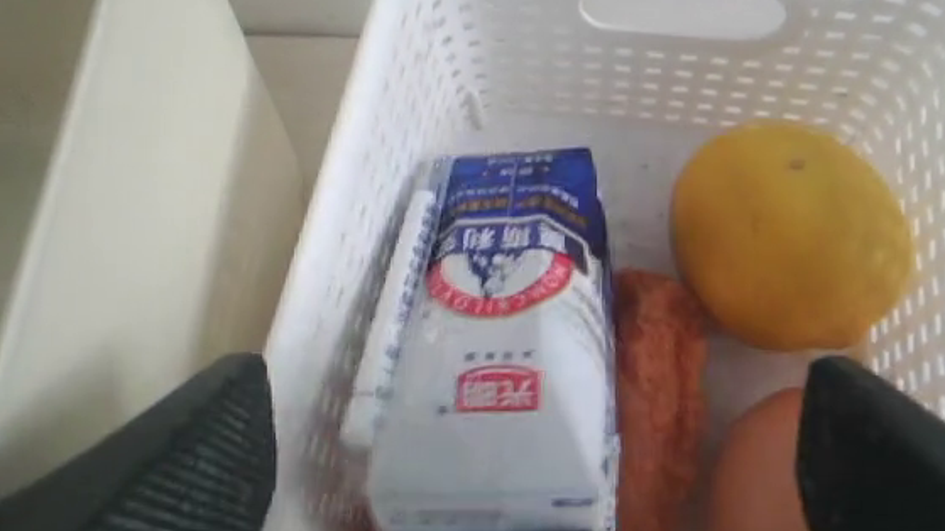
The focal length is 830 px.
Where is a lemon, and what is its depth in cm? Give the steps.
Pixel: (792, 232)
Endpoints: (712, 140), (865, 332)
Apparent size = sqrt((865 - 712)^2 + (332 - 140)^2) = 246 px
Physical size: about 6.0 cm
Distance = focal length * physical size / apparent size = 830 * 6.0 / 246 = 20.2 cm
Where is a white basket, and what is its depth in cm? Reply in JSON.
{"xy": [900, 51], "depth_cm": 21.6}
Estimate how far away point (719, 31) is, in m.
0.23
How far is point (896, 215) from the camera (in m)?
0.20
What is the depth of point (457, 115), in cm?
25.8
